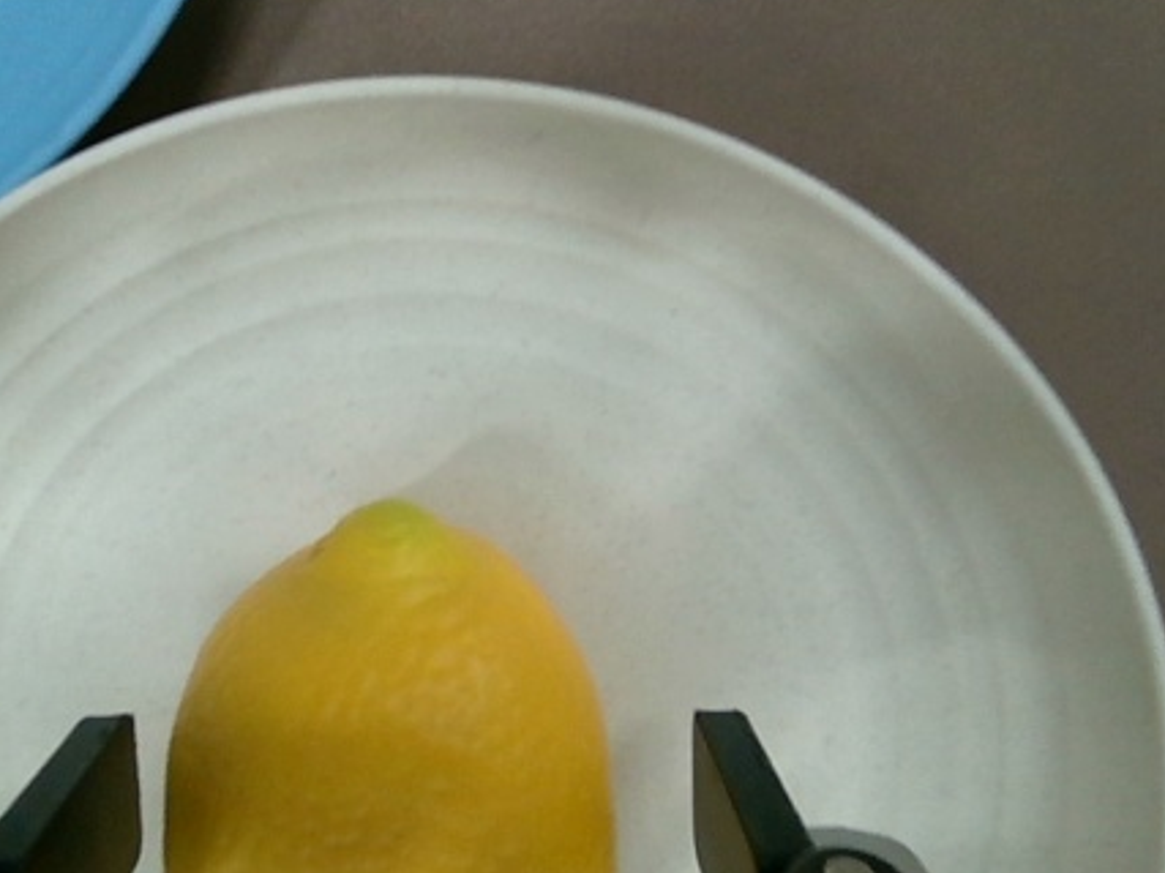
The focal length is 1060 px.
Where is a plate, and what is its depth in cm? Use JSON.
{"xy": [560, 317], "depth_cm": 16.7}
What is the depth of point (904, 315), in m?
0.153
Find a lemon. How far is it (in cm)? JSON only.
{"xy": [388, 836], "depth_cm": 12.5}
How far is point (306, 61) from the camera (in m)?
0.172
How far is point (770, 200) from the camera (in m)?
0.149
